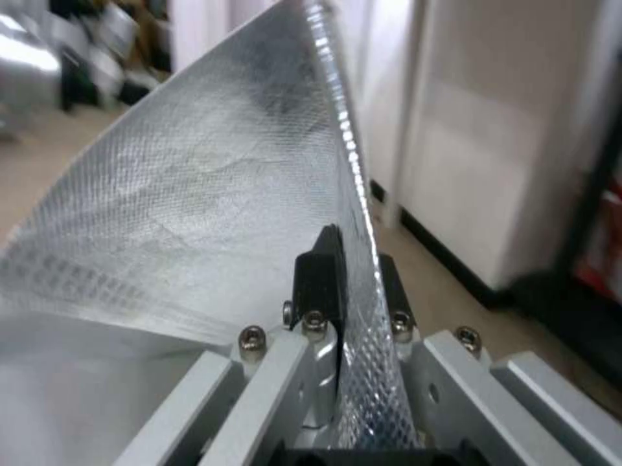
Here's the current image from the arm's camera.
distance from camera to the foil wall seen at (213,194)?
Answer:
17 centimetres, roughly.
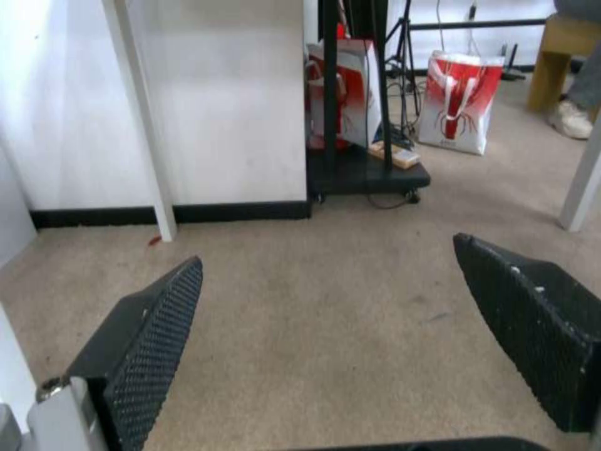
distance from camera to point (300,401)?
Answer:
53 centimetres, roughly.
